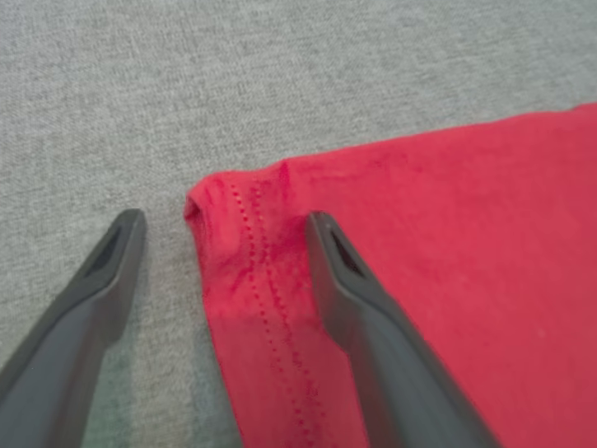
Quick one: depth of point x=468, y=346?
4.2 inches
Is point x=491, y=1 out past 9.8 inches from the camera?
No
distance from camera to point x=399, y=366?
2.9 inches
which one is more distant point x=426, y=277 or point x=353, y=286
Point x=426, y=277
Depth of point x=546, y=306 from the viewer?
4.6 inches
